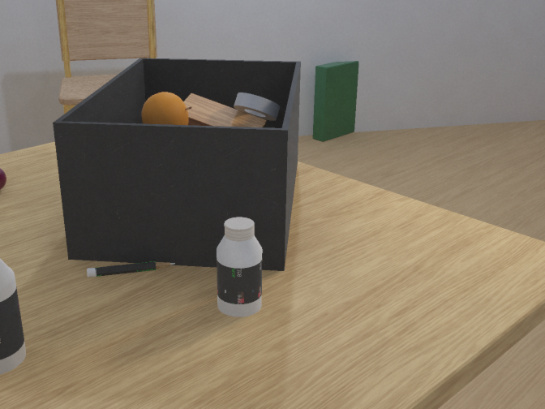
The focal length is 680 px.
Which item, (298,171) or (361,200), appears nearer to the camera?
(361,200)

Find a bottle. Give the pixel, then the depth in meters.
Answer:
[239,269], 0.674 meters

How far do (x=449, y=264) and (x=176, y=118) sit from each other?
1.284 ft

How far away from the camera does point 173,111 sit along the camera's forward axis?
0.89 m

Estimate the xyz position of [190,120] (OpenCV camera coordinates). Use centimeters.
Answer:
(-11.5, -11.9, 95.4)

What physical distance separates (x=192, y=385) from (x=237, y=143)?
267mm

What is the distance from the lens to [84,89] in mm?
2764

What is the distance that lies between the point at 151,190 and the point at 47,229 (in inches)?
8.11

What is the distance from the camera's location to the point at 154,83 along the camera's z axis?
109.5cm

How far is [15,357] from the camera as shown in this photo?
0.61 meters

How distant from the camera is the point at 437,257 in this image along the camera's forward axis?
0.83 metres

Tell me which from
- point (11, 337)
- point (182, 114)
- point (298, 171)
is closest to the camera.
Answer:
point (11, 337)

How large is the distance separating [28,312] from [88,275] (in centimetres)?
8.5

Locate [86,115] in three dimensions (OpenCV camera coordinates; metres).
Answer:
(-0.230, -0.110, 0.826)

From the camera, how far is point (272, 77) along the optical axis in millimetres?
1077

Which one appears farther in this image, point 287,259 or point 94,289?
point 287,259

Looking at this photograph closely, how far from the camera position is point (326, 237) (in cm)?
87.4

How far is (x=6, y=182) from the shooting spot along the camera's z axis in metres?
1.00
